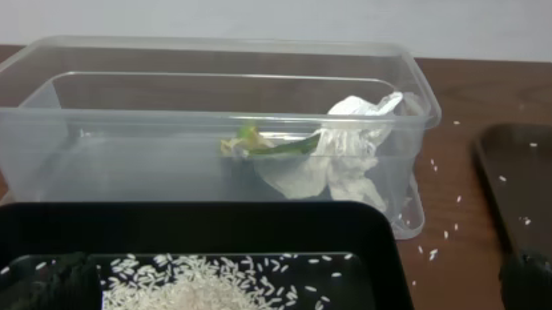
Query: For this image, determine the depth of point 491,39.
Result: Roughly 56.1 cm.
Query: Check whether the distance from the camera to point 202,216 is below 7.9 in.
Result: No.
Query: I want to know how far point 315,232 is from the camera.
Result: Roughly 30.4 cm.
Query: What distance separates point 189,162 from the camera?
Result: Roughly 29.0 cm.
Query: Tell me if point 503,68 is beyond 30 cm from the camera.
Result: Yes.
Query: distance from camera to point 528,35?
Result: Roughly 55.3 cm.
